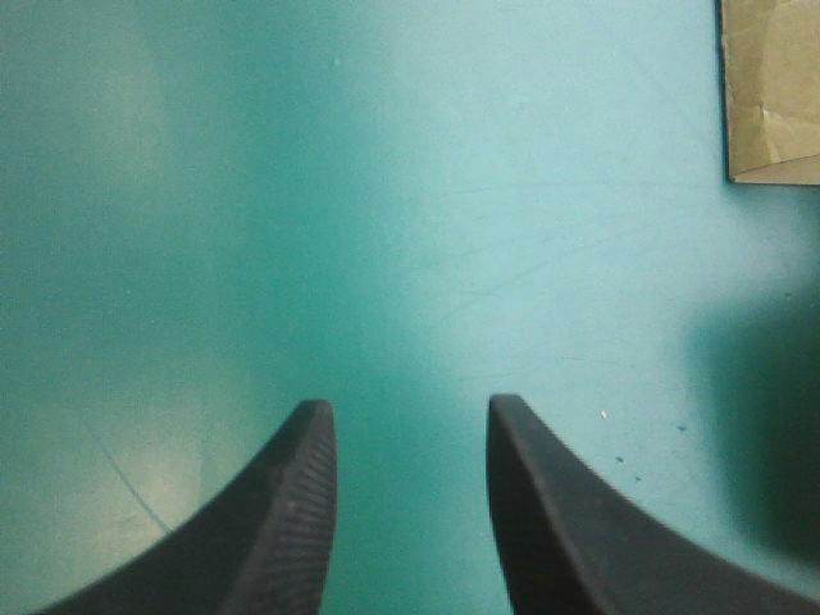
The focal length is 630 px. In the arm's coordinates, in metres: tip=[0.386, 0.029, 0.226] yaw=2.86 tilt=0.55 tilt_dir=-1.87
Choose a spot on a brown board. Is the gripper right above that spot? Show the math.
Brown board: at (771, 90)
Going straight down, the gripper lands at: (407, 415)
Offset right in the image ≈ 0.159 m
Offset up in the image ≈ 0.131 m
Image right, in the arm's axes = (cos(yaw), sin(yaw)) = (cos(2.86), sin(2.86)) = (-0.961, 0.278)
Image up, in the arm's axes = (-sin(yaw), cos(yaw)) = (-0.278, -0.961)
Move = offset right × image right + offset up × image up = 0.159 × (-0.961, 0.278) + 0.131 × (-0.278, -0.961) = (-0.189, -0.082) m
Goal = tip + move = (0.386, 0.029) + (-0.189, -0.082) = (0.197, -0.053) m
Length of the move = √((-0.189)² + (-0.082)²) = 0.206 m
Lined up (within 0.02 m)? 0.206 ≥ 0.02, so no
